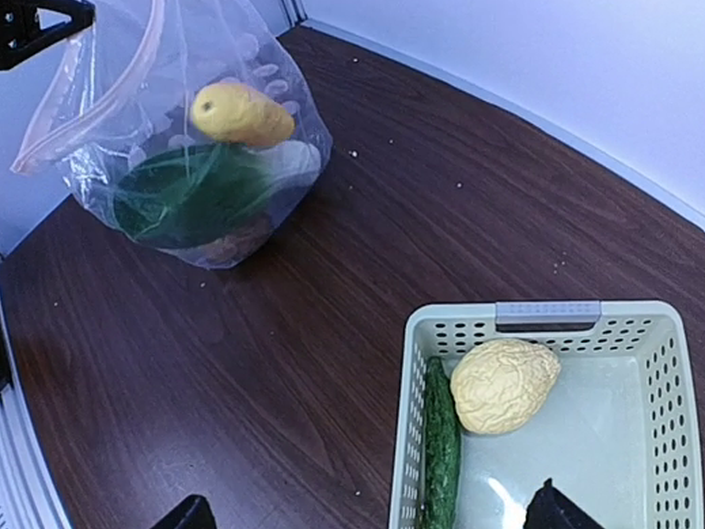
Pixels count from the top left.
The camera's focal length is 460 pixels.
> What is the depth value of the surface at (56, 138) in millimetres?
264 mm
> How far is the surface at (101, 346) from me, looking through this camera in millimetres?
485 mm
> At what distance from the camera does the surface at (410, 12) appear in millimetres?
590 mm
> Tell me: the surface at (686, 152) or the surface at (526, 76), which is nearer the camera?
The surface at (686, 152)
